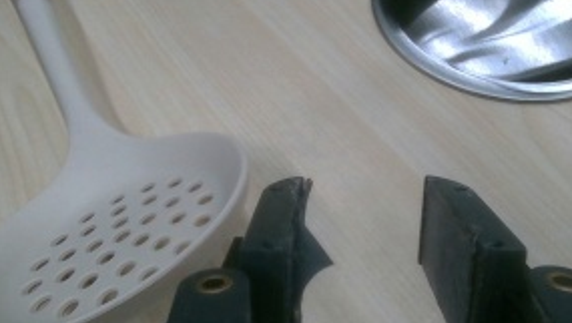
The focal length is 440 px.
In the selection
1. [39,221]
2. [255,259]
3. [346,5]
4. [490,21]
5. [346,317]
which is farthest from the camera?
[346,5]

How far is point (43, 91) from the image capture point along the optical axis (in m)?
0.238

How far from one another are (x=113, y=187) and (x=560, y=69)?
216 mm

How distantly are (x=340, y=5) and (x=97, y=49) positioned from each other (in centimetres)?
13.6

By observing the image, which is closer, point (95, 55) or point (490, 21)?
point (490, 21)

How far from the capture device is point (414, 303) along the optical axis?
0.159m

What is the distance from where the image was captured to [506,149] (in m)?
0.188

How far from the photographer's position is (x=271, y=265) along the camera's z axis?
75mm

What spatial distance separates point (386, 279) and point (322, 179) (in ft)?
0.169

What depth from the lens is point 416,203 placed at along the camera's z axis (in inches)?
7.09

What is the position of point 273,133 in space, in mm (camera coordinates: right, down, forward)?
(-5, -13, 207)

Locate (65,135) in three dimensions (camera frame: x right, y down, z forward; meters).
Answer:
(-0.106, -0.012, 0.222)

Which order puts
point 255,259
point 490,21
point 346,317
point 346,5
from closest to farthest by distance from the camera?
1. point 255,259
2. point 346,317
3. point 490,21
4. point 346,5

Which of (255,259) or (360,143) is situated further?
(360,143)

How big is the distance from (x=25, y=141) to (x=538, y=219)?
0.238 m

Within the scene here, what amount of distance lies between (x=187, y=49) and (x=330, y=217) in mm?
126

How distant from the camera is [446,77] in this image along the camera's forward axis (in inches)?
8.28

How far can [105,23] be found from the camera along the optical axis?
10.26 inches

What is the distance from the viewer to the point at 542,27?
216 mm

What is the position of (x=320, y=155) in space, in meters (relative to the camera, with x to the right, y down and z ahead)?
(0.016, -0.003, 0.198)

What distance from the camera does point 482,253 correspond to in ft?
0.229

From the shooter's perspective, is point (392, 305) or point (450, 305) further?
point (392, 305)

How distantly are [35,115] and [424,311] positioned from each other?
0.207 metres
